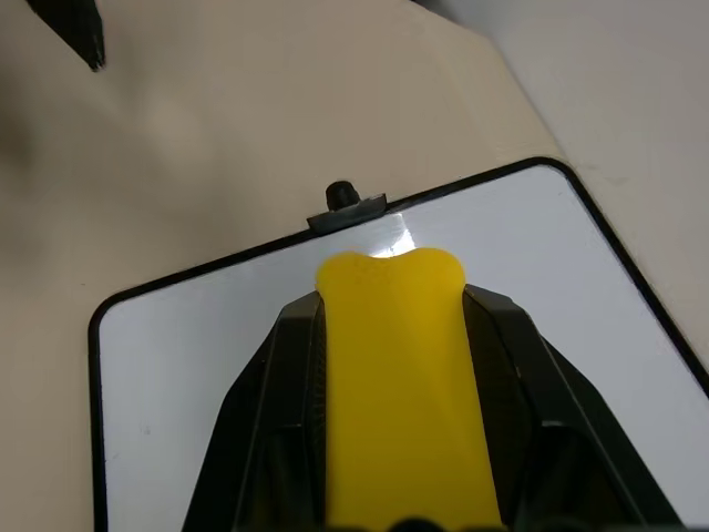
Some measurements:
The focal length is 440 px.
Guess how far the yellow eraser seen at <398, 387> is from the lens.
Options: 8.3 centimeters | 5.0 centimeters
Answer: 8.3 centimeters
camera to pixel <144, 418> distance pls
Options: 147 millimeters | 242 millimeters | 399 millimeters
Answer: 147 millimeters
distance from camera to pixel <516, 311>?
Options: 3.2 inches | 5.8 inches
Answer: 3.2 inches
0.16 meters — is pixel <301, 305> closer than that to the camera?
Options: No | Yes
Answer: Yes
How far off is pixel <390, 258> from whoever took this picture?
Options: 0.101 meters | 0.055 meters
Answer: 0.101 meters
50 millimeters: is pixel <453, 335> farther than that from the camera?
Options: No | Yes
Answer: Yes
